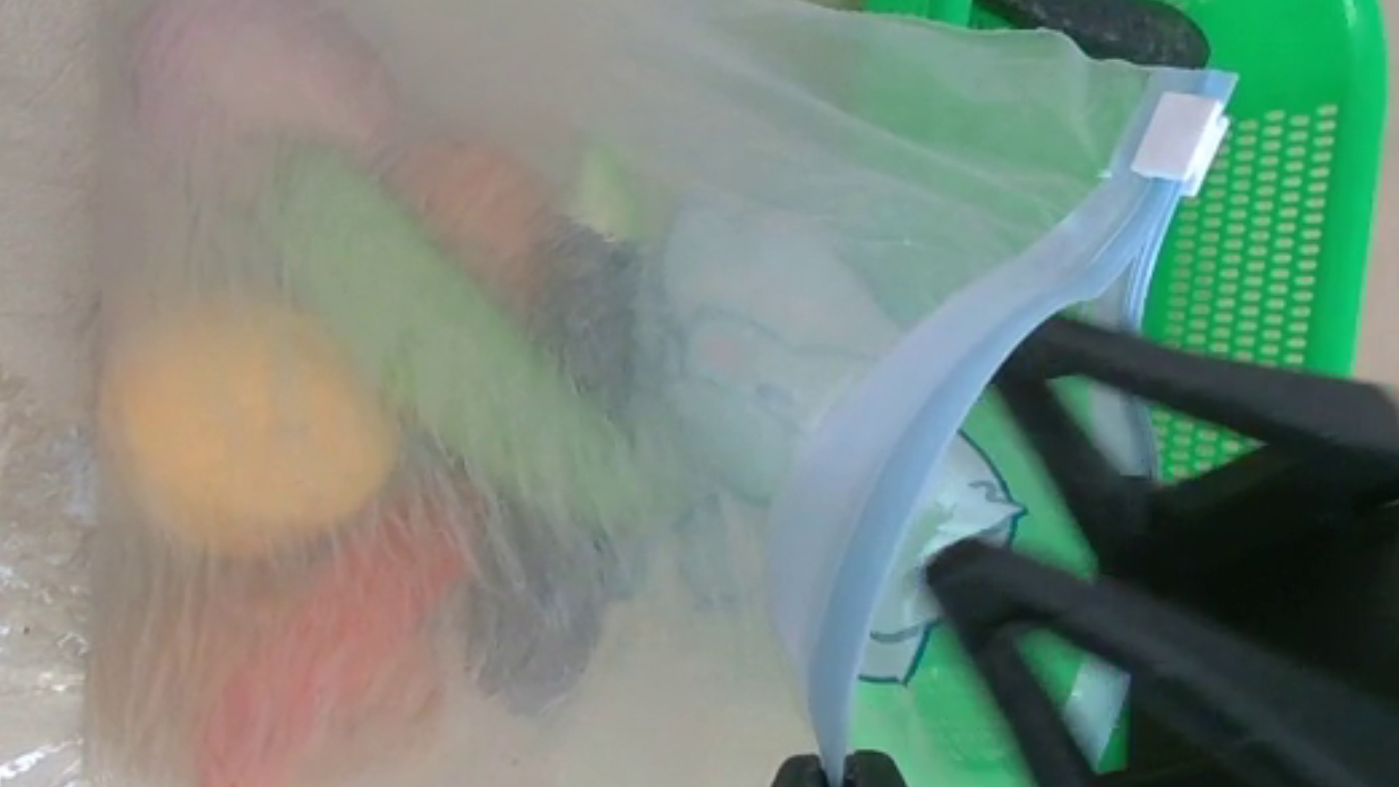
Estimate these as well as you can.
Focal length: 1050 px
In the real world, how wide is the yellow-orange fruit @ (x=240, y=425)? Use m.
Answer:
about 0.068 m
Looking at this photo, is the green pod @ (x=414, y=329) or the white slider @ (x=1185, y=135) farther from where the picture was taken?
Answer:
the green pod
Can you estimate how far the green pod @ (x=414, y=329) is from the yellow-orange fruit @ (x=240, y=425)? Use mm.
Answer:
about 57 mm
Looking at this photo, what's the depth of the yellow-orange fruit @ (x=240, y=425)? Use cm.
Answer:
about 30.3 cm
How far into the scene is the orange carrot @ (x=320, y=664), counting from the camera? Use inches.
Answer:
about 12.6 in
